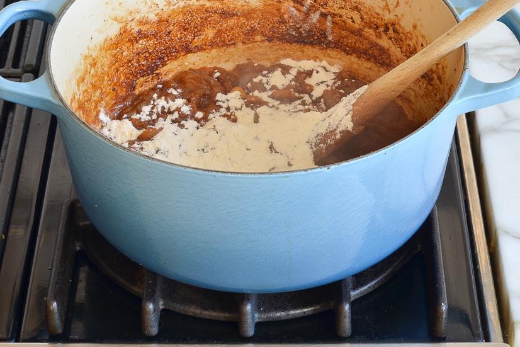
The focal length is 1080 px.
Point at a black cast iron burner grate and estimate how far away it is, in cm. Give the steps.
Position in the image: (228, 300)
Edge pixels: (51, 278), (445, 294)
Apparent size = √((445 - 51)² + (294 - 278)²) = 394 px
Actual size ≈ 26.7 cm
Distance from the camera = focal length × actual size / apparent size = 1080 × 26.7 / 394 = 73.2 cm
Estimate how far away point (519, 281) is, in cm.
73.2
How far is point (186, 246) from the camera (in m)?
0.670
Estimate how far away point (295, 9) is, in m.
0.914
